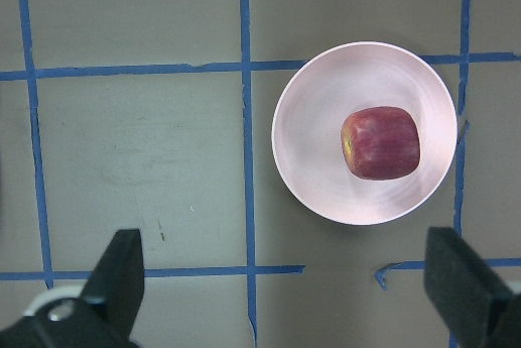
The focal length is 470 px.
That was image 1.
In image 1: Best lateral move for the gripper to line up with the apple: right.
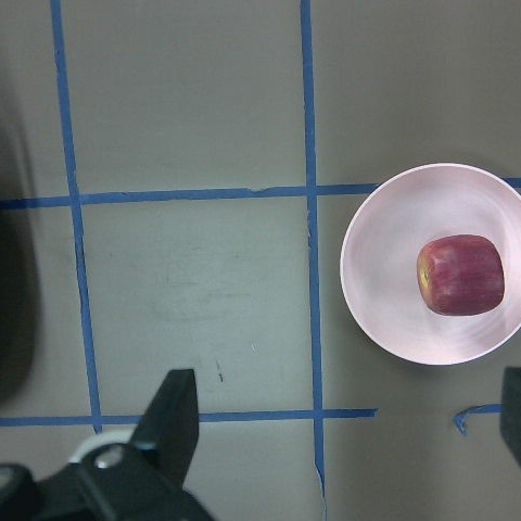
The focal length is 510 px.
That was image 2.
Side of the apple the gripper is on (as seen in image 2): left
